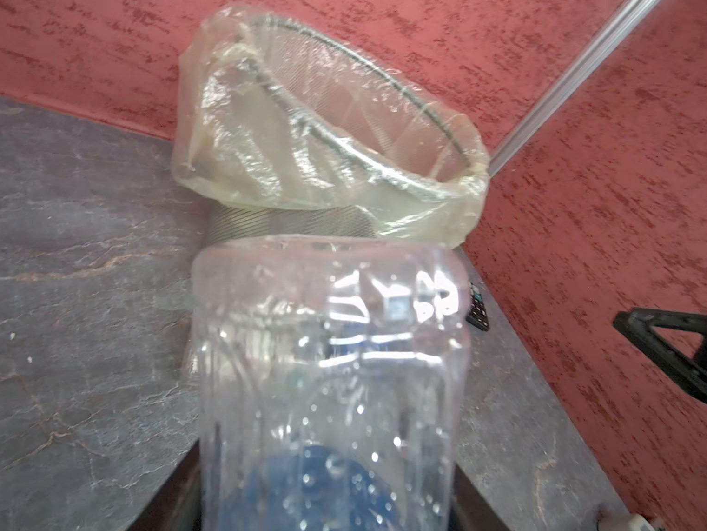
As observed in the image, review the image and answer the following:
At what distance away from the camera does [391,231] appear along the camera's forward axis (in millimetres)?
244

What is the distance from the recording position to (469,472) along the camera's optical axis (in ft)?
1.54

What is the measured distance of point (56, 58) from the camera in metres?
0.41

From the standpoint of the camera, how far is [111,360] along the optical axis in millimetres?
297

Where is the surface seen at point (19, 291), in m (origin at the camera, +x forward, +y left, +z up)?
(0.284, 0.346, -0.025)

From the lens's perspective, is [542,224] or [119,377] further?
[542,224]

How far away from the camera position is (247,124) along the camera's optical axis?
21.0 centimetres

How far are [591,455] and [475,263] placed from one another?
460mm

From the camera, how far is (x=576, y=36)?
0.72 metres

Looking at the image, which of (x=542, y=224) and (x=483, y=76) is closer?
(x=483, y=76)

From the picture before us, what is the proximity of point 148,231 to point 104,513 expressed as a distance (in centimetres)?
30.1

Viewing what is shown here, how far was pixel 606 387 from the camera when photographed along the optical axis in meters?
0.70

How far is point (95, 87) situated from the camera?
1.501 feet

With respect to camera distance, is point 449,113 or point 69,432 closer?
point 69,432

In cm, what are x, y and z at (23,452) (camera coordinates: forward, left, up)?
(22.7, 27.1, -14.4)

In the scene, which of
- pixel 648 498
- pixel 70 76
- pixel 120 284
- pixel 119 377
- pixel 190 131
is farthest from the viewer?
pixel 648 498

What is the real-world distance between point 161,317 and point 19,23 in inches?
17.27

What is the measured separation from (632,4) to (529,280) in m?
0.55

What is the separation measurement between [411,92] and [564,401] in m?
0.71

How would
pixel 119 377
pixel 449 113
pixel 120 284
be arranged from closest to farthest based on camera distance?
pixel 119 377, pixel 120 284, pixel 449 113

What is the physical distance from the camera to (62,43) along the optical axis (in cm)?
40.5

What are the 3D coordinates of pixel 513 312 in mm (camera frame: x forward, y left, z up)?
(854, -397, -109)

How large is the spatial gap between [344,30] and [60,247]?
523 mm
